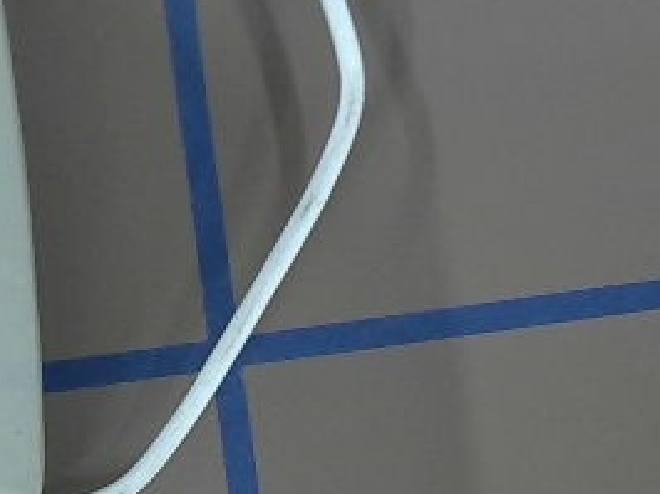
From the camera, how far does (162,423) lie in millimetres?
389

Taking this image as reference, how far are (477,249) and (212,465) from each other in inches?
4.56

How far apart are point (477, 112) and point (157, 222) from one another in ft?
0.375

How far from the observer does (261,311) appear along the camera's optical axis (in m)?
0.387

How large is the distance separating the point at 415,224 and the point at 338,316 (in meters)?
0.041

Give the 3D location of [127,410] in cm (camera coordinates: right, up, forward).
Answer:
(-6.7, -5.5, 39.0)

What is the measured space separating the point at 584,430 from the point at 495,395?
3.3 centimetres

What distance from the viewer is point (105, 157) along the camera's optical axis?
1.295 feet

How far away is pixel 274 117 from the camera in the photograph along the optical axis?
1.294 ft

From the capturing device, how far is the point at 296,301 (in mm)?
391

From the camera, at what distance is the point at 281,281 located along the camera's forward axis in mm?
392

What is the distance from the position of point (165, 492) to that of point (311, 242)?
98mm

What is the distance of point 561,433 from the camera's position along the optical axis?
1.272 ft

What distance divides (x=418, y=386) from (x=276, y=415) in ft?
0.161

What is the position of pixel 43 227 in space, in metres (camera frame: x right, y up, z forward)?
(-0.095, 0.006, 0.394)

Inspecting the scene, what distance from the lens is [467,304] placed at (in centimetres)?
39.0

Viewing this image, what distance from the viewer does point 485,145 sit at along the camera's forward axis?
393 millimetres

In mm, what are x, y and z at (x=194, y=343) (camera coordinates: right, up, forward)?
(-45, -33, 390)
